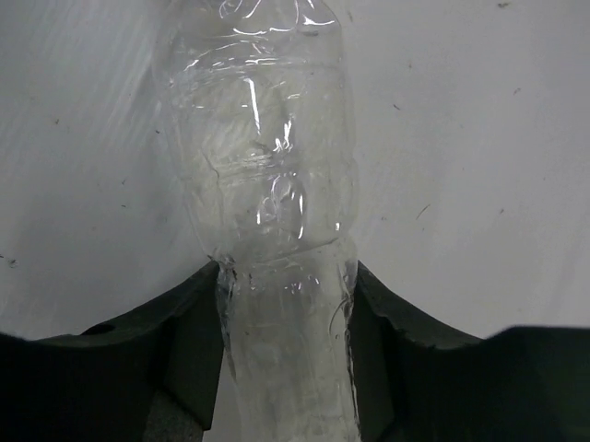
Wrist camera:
When you look at this picture and think about how far things are from the camera, which would you say is nearer, the spot at [271, 140] or the spot at [560, 297]?

spot at [271, 140]

For this image, determine the depth of the spot at [422, 269]. Give it in centimeters. Leave out the unit.

19.4

Roughly how far is the spot at [271, 140] from the spot at [319, 206] in the actual scene? Give it in centimeters. Leave out the unit.

3.6

